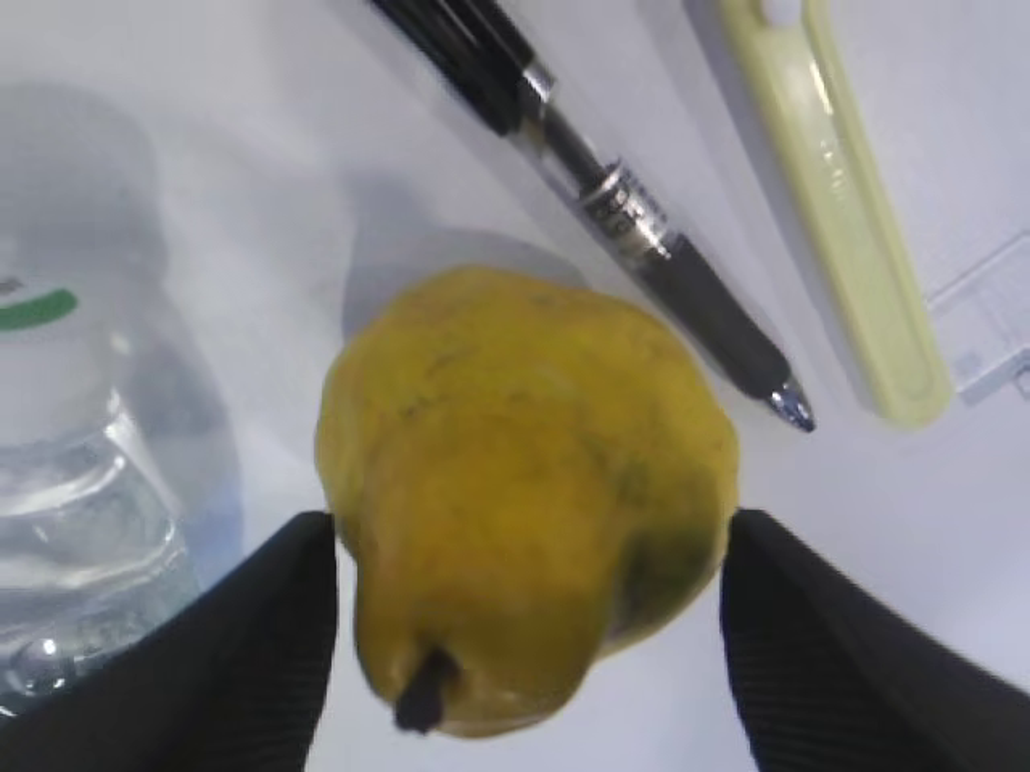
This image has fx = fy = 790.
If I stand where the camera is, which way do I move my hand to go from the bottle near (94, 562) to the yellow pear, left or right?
Right.
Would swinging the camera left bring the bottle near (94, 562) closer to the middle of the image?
Yes.
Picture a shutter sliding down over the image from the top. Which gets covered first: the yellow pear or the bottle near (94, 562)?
The yellow pear.
